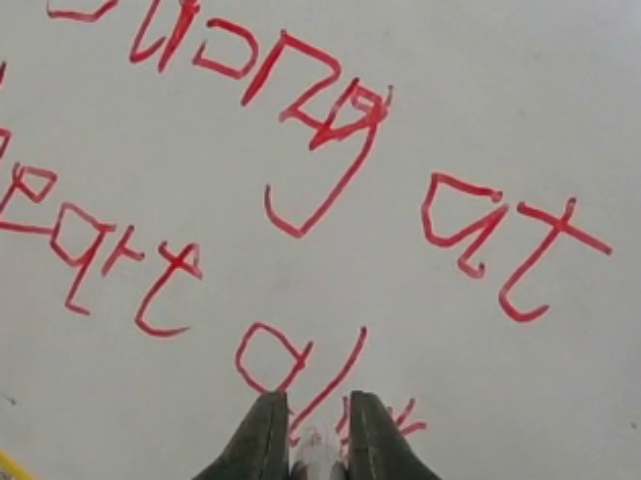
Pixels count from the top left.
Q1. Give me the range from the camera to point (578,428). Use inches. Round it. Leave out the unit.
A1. 9

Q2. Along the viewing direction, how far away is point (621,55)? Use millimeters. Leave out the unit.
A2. 219

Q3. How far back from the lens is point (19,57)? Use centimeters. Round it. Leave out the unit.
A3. 29

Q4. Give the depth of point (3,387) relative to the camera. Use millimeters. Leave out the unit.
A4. 320

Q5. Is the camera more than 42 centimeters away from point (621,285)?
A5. No.

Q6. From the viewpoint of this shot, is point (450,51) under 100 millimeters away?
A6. No.

